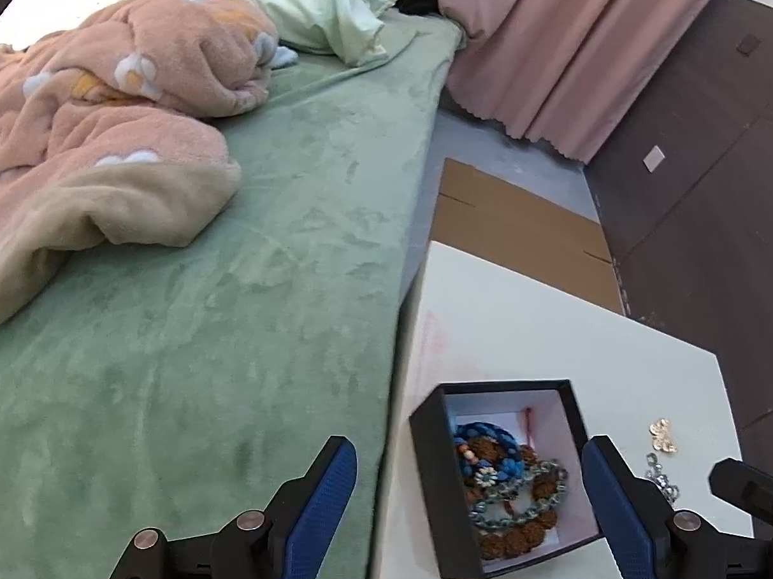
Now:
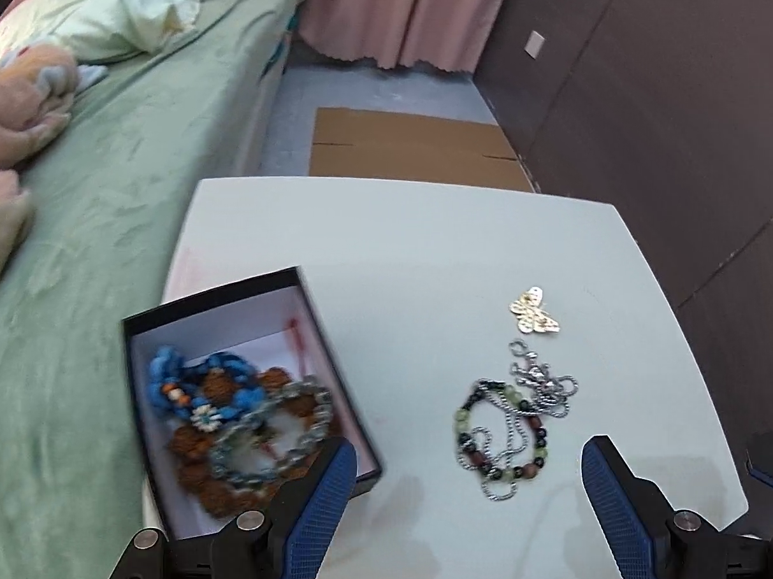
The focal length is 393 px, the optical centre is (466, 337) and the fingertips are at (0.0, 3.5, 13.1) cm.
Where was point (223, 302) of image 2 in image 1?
[512, 389]
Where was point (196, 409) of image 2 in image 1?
[481, 469]
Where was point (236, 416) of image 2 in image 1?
[507, 480]
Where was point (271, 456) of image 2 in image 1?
[509, 509]
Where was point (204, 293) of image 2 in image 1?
[508, 381]
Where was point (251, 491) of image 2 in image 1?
[493, 533]
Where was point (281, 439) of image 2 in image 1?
[519, 498]
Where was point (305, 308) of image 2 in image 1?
[569, 411]
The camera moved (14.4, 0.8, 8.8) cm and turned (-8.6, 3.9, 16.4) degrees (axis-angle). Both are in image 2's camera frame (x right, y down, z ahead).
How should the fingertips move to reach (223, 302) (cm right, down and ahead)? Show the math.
Same point in image 1: (512, 389)
Lens distortion: too large to triangulate
Depth ≈ 17.8 cm
Right of the camera ≈ -12.8 cm
Down from the camera ≈ -1.8 cm
From the fingertips = (right, down, depth) − fingertips = (-12.8, -1.8, 17.8) − (0.0, 3.5, 13.1) = (-12.8, -5.3, 4.7) cm
If I closed now, would that point be between the fingertips? no
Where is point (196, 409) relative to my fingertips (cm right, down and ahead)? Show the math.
Same point in image 1: (481, 469)
Lens distortion: too large to triangulate
Depth ≈ 15.8 cm
Right of the camera ≈ -13.3 cm
Down from the camera ≈ 3.6 cm
From the fingertips = (right, down, depth) − fingertips = (-13.3, 3.6, 15.8) − (0.0, 3.5, 13.1) = (-13.3, 0.1, 2.7) cm
If I closed now, would that point be between the fingertips? no
